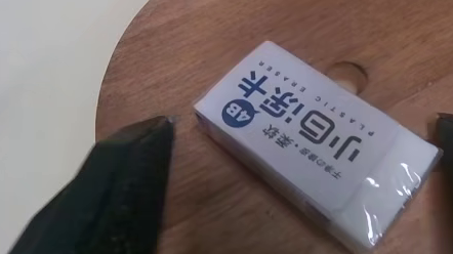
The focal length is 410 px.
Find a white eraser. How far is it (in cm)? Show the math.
Location: (318, 144)
Edge pixels: (226, 75), (404, 207)
Apparent span = √((404 − 226)² + (207 − 75)²) = 222 px
True span ≈ 5.2 cm
Depth = focal length × true span / apparent span = 410 × 5.2 / 222 = 9.6 cm
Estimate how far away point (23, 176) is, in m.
0.121
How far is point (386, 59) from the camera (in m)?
0.119
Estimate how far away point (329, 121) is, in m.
0.095
